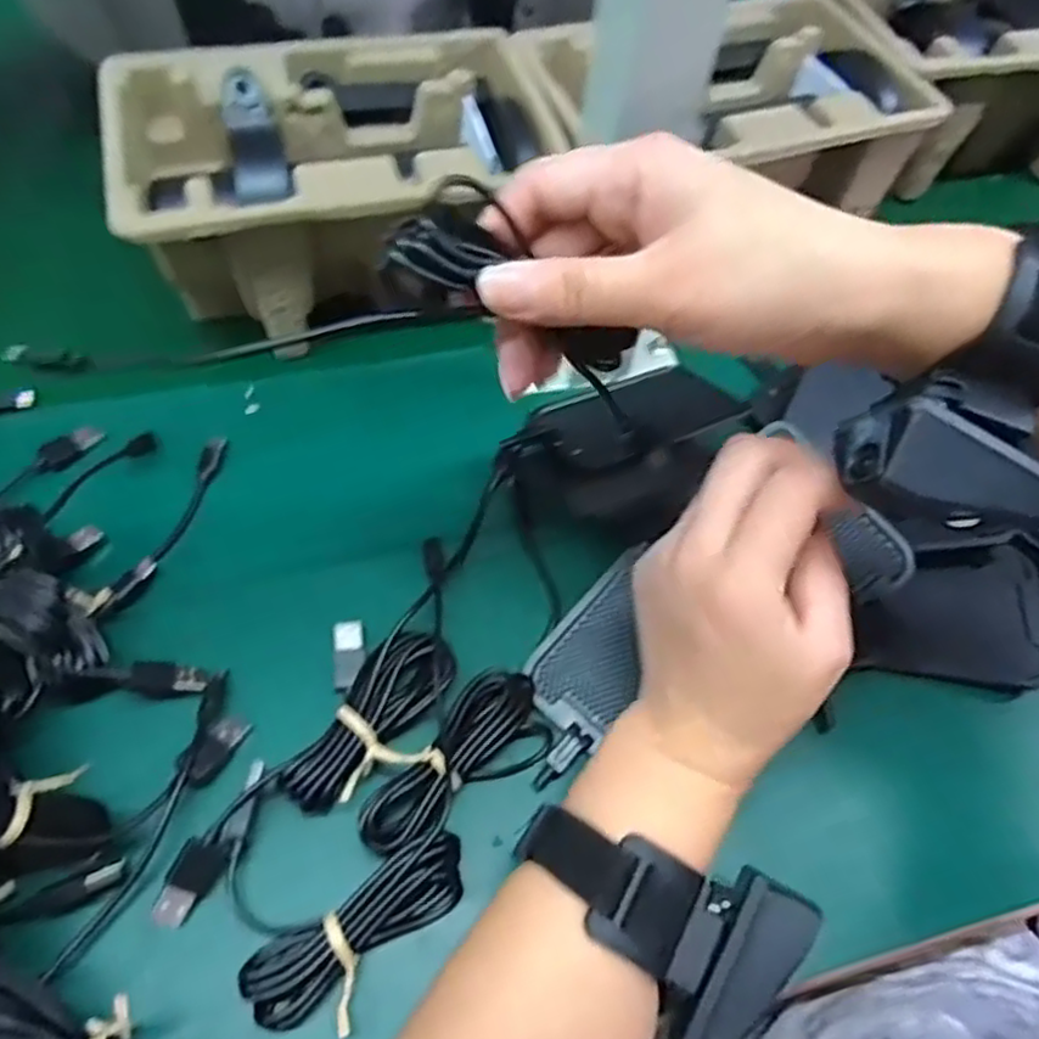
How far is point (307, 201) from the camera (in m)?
0.398
